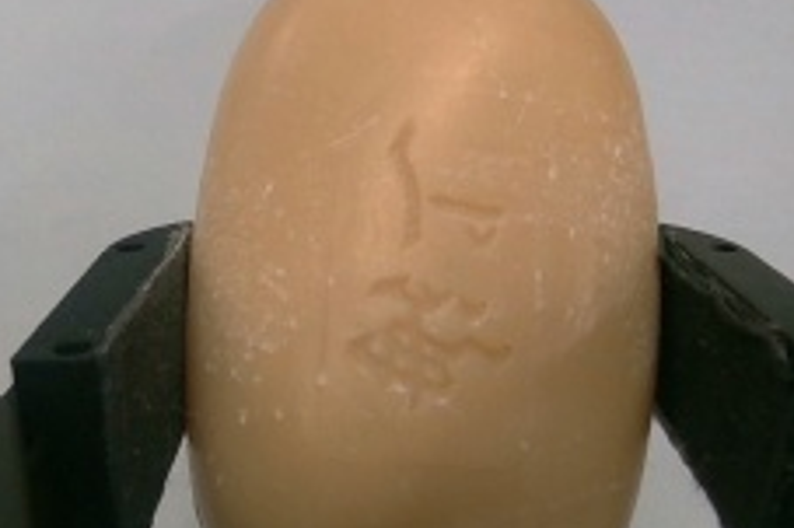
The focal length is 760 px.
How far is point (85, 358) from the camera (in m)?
0.07
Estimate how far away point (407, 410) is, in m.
0.08
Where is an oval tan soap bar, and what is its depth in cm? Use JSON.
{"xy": [424, 333], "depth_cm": 7.9}
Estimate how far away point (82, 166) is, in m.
0.19
